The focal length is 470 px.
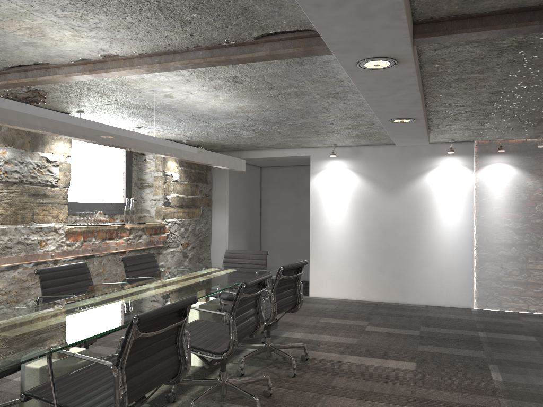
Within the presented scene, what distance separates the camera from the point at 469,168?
606cm

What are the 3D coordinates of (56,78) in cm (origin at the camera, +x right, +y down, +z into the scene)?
(-134, -78, 293)

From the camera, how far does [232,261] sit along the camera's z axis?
4.76 metres

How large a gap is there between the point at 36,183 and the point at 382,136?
12.6 feet

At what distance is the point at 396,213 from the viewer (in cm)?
636

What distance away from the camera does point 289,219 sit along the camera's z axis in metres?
8.31

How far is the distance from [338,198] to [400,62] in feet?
14.1

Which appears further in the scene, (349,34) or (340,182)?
(340,182)

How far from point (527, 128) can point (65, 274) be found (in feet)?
10.1

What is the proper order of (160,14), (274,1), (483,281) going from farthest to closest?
(483,281) → (160,14) → (274,1)

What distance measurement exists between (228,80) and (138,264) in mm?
1893

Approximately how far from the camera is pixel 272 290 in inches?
138

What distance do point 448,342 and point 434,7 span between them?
3.40 m

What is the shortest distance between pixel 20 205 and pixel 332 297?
4.21 m

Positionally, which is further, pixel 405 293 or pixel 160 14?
pixel 405 293

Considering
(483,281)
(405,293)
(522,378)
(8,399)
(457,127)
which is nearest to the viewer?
(522,378)

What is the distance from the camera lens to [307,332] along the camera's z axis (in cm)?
482

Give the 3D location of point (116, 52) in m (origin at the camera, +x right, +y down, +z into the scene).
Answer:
(-0.89, -0.87, 2.71)

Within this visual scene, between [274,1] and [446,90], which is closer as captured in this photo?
[274,1]

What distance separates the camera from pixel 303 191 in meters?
8.23

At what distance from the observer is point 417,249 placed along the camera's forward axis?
6.26 meters

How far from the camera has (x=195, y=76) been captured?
10.4 feet

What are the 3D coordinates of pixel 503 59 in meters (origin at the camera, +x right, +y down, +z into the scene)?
(1.36, -0.85, 2.76)
